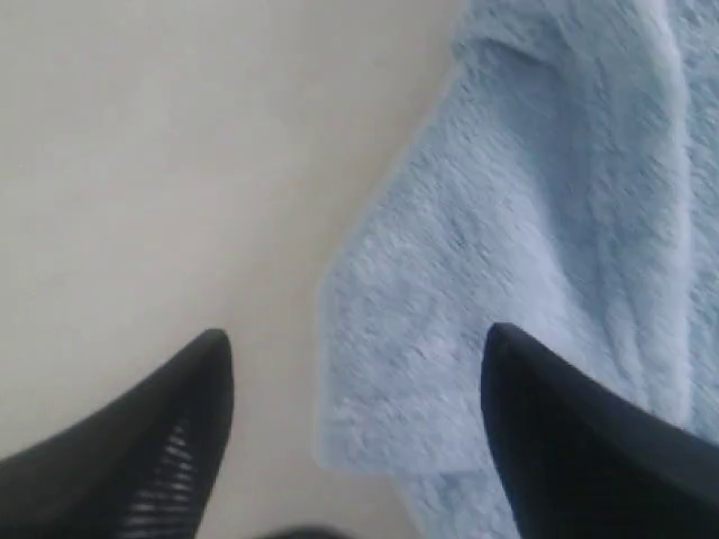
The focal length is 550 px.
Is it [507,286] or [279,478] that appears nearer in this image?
[507,286]

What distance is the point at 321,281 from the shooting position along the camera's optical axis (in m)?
0.19

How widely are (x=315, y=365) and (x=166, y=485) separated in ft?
0.40

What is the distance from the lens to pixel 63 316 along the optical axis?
8.90 inches

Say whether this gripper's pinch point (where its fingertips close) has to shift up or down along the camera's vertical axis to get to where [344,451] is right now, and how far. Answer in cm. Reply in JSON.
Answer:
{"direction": "down", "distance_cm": 4.4}

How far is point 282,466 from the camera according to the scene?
21.1cm

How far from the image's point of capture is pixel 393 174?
17.8 centimetres

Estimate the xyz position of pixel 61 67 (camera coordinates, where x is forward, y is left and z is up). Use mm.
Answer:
(212, 112, 67)

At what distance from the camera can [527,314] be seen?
0.17 m

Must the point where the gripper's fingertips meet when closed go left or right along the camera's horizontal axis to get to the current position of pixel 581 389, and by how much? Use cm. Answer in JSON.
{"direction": "right", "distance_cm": 3.4}

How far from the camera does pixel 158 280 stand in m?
0.21

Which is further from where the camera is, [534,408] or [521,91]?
[521,91]

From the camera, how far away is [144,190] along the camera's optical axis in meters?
0.21

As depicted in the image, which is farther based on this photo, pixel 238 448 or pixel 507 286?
pixel 238 448

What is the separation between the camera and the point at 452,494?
0.19 metres

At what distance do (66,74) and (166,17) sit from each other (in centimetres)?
4.8

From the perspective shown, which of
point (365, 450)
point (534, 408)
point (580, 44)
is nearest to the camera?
point (534, 408)

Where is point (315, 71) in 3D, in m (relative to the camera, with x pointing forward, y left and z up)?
(0.183, 0.014, 0.057)

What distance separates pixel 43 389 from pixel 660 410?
0.762 ft

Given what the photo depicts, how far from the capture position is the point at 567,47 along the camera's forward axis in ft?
0.51

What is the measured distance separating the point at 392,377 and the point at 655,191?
0.326 ft

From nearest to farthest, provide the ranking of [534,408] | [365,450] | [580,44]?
[534,408]
[580,44]
[365,450]

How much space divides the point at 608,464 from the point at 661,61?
0.408ft

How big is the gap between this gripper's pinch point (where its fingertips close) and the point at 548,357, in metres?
0.04

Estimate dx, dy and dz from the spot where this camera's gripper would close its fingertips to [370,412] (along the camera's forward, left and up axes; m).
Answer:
(0.075, -0.003, -0.027)

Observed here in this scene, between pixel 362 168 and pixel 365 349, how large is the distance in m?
0.06

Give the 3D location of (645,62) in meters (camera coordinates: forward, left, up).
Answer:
(0.152, -0.079, 0.050)
